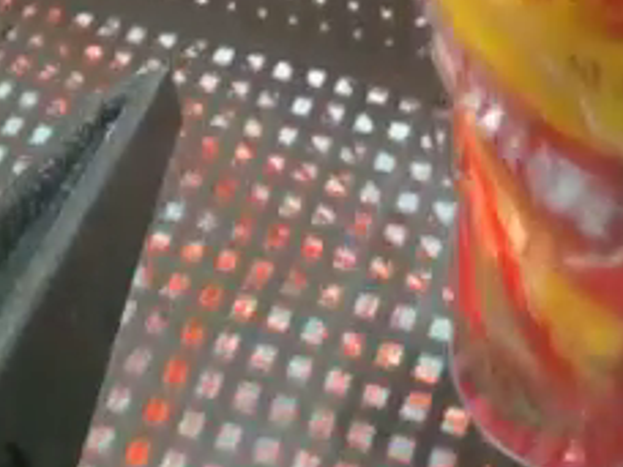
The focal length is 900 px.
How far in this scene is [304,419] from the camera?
244 mm

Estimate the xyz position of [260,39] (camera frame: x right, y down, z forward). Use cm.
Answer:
(-1.5, -6.1, 28.4)

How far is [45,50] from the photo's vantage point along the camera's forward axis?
0.999 ft

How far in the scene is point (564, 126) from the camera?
2.46 inches

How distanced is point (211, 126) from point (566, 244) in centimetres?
21.1

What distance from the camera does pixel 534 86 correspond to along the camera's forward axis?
6.0 cm

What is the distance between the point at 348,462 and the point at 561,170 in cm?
18.1

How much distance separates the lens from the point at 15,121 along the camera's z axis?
0.30 metres

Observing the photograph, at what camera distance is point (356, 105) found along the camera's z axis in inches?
10.77

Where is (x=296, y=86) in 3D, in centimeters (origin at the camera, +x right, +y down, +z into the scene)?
(-0.4, -4.6, 28.1)

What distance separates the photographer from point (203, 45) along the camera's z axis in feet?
0.97

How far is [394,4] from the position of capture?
0.25 metres

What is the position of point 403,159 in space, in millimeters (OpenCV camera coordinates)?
(28, -22, 263)

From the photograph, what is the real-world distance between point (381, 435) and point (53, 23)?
176mm

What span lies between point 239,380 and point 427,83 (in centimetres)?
10.1

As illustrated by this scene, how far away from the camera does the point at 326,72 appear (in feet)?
0.92
